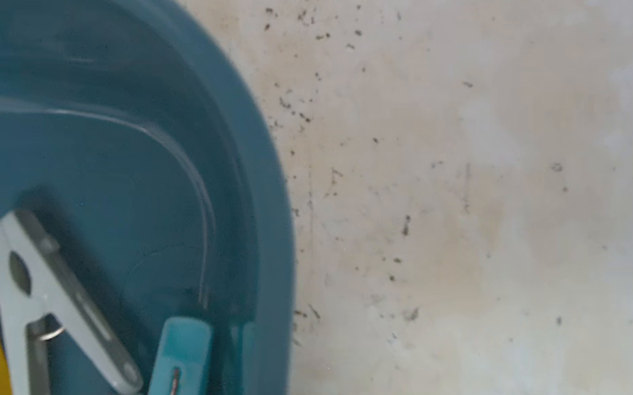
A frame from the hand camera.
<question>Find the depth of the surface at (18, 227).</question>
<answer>About 108 millimetres</answer>
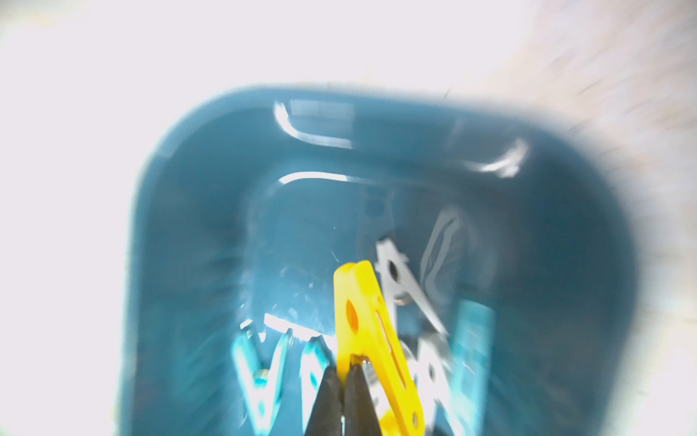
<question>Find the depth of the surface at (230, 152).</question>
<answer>About 97 millimetres</answer>
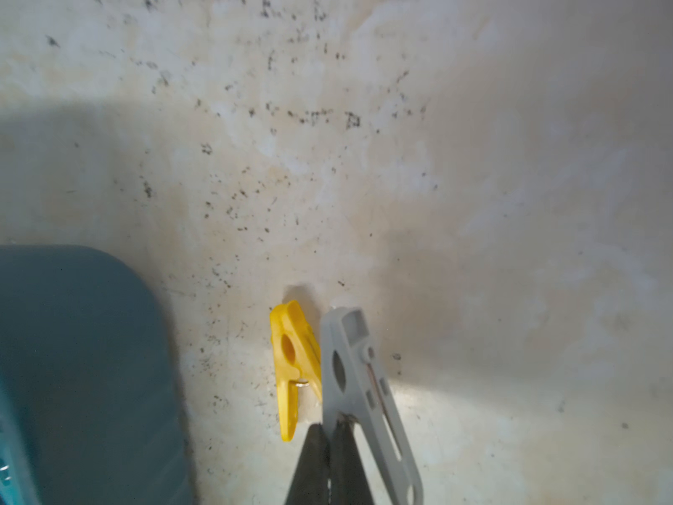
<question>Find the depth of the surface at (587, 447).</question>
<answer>About 103 millimetres</answer>
